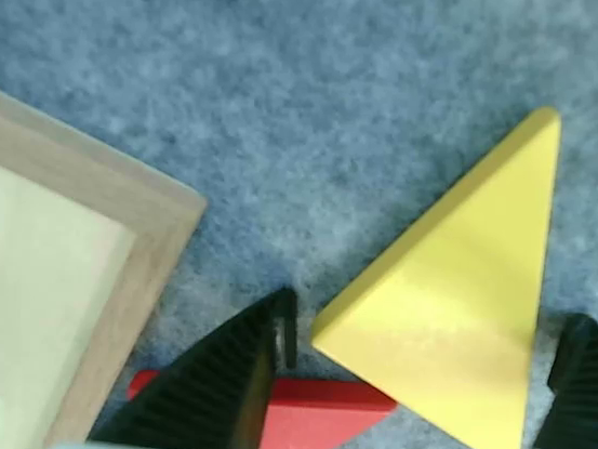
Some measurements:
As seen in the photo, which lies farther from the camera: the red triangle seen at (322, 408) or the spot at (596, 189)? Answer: The red triangle seen at (322, 408).
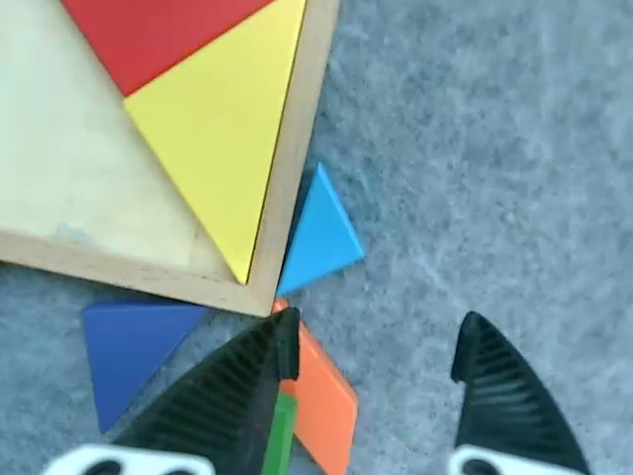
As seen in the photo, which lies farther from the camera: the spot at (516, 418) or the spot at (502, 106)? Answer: The spot at (502, 106).
